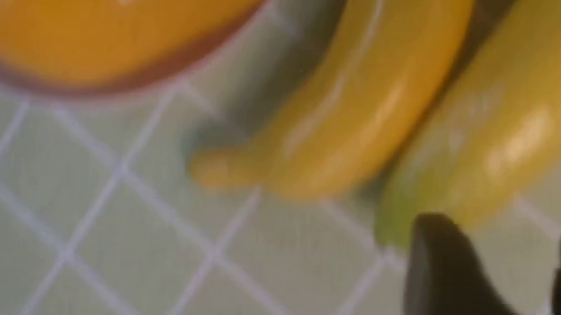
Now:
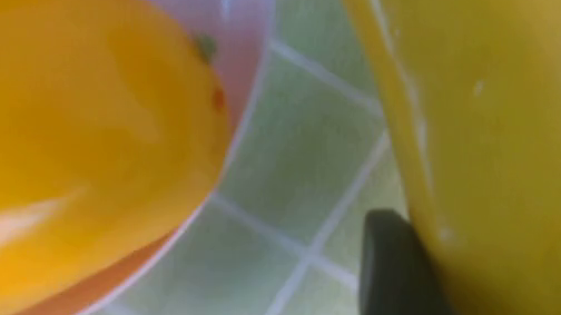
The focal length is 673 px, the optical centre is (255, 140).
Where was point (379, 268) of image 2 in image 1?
on the gripper
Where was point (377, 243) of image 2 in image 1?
on the gripper
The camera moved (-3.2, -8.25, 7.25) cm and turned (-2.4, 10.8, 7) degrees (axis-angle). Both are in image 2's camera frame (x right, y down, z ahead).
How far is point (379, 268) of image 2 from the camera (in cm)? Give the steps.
Match in image 1: it moves with the camera, so can't triangulate
Estimated depth ≈ 9.5 cm
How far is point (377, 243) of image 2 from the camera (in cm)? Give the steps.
Match in image 1: it moves with the camera, so can't triangulate
Estimated depth ≈ 10.4 cm
